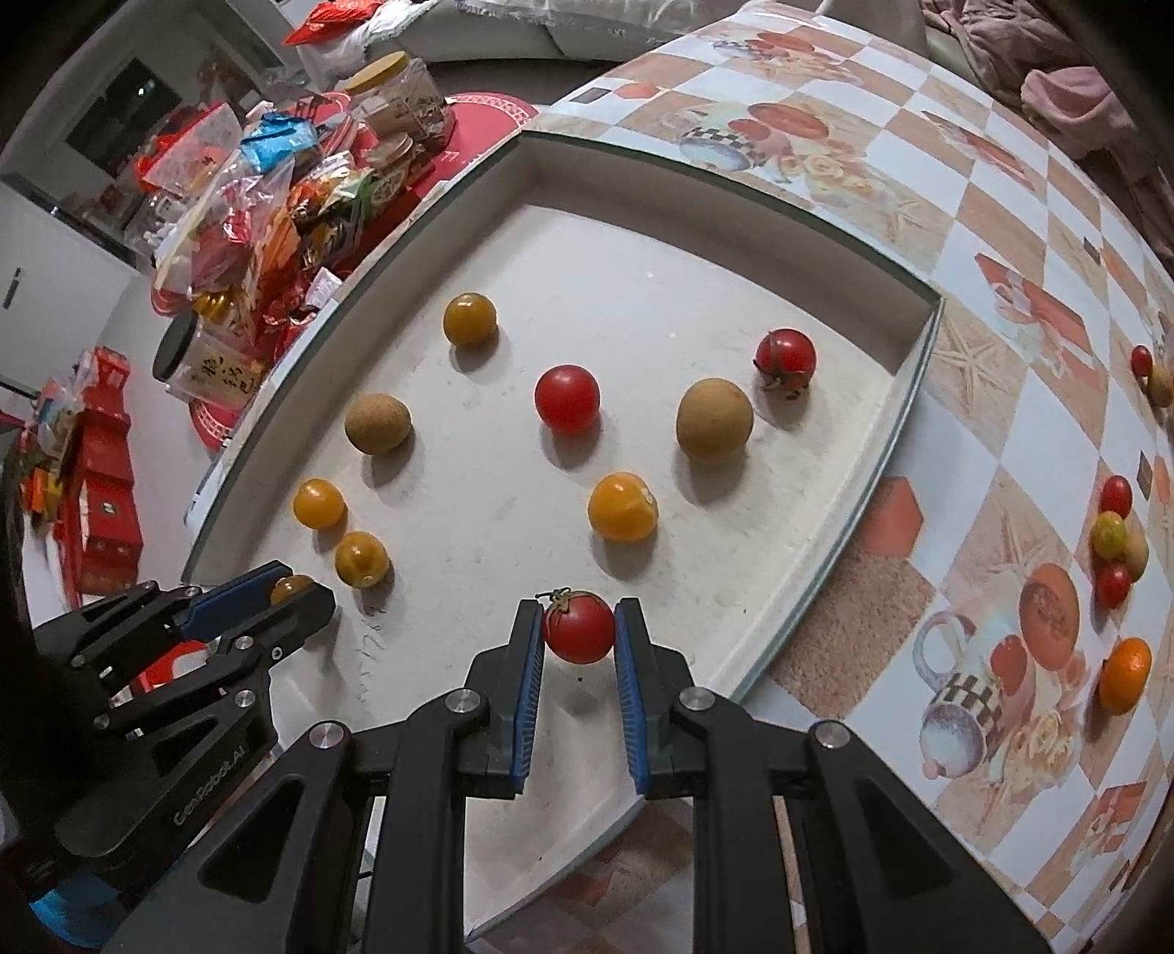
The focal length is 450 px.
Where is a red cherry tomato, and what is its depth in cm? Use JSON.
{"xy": [579, 627], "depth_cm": 11.7}
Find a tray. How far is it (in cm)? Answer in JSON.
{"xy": [899, 406], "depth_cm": 11.4}
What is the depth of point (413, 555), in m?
0.17
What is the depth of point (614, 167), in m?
0.17
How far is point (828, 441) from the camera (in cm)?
14.3
